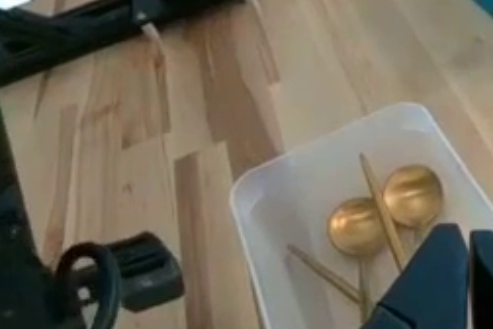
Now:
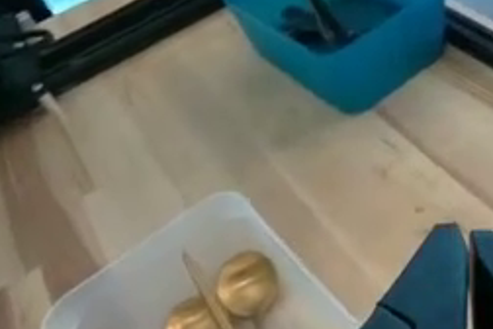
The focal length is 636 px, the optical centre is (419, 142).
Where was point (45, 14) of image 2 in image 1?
out of view
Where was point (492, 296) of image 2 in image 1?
on the gripper
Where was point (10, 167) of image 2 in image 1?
[209, 47]
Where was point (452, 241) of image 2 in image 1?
on the gripper
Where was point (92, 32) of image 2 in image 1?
out of view
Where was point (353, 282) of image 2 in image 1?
out of view
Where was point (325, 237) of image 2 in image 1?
out of view
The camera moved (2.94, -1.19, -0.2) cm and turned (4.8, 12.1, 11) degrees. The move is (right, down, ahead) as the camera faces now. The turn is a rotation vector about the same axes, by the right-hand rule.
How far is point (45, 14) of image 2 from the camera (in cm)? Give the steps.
Same point in image 1: out of view, so can't triangulate
Depth by eye ≈ 95.8 cm
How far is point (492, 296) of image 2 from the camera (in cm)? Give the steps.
Same point in image 1: it moves with the camera, so can't triangulate
Depth by eye ≈ 8.2 cm
